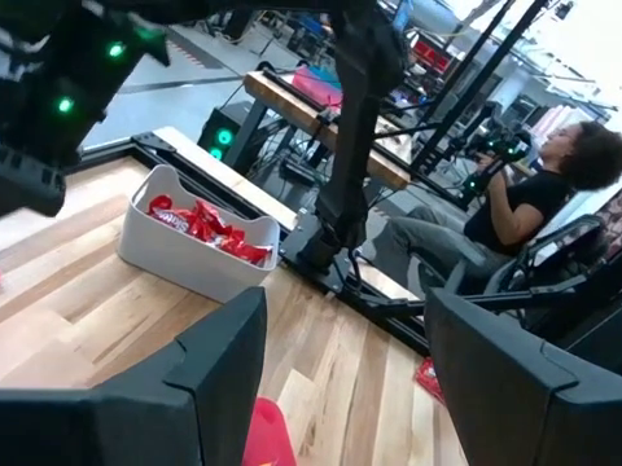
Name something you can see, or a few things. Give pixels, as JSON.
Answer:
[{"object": "seated person", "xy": [522, 194]}]

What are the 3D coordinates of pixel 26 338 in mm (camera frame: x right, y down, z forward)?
(-263, 98, 385)

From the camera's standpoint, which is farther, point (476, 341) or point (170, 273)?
point (170, 273)

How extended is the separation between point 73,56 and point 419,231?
1.792 meters

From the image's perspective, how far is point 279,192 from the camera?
2.715 metres

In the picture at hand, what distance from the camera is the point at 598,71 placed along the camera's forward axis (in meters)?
4.224

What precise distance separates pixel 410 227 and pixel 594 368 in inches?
77.12

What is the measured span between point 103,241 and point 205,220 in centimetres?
13.0

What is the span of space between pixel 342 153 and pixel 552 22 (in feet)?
16.052

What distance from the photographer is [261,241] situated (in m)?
0.629

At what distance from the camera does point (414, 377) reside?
0.658m

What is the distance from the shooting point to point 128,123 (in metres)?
2.631

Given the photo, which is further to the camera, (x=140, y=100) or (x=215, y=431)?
(x=140, y=100)

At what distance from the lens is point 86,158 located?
2.039ft

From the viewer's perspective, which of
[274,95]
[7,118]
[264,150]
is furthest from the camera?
[264,150]

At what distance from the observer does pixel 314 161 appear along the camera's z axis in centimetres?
288.4

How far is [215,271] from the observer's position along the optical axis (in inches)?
20.57

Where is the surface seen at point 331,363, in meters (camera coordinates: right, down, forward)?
(0.028, 0.181, 0.581)
